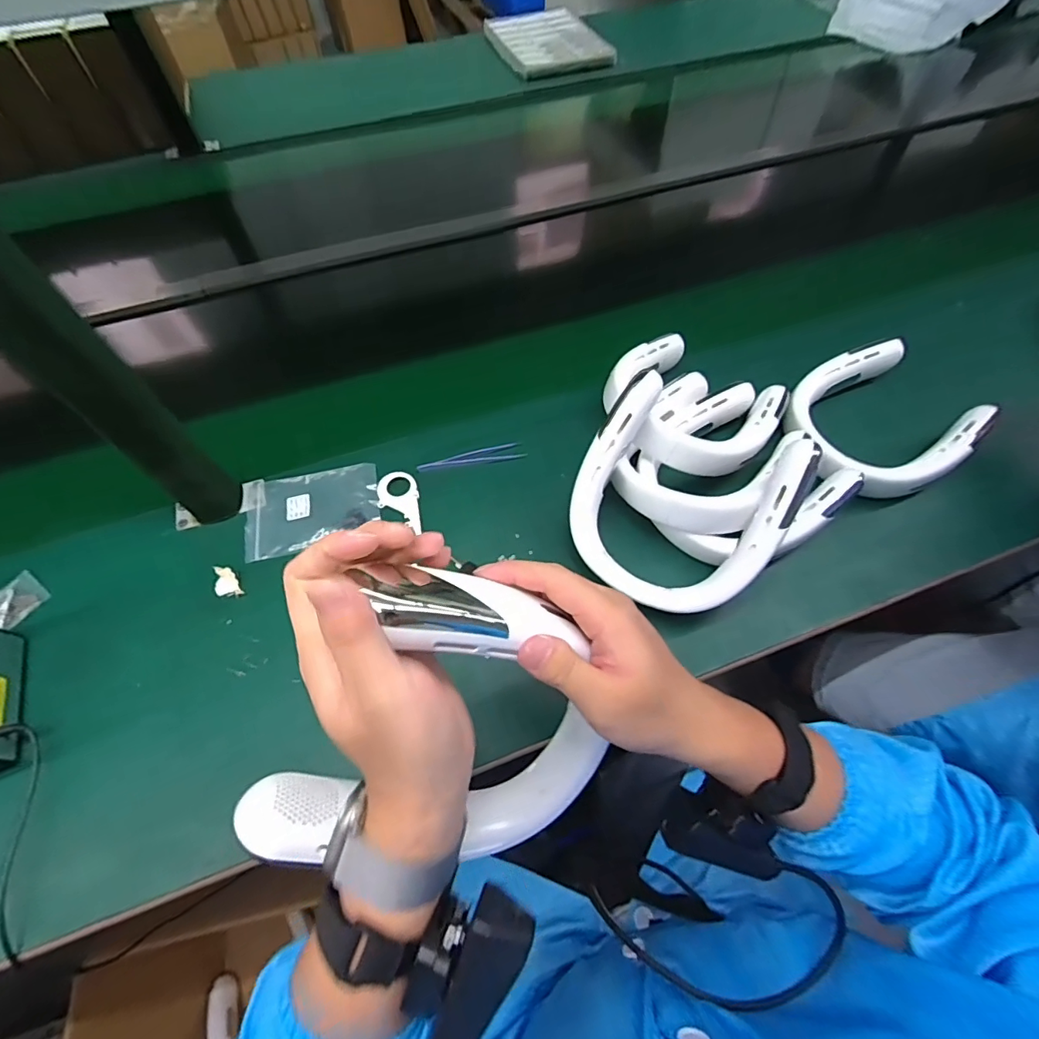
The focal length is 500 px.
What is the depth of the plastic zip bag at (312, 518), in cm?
57.5
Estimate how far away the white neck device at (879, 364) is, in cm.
58.1
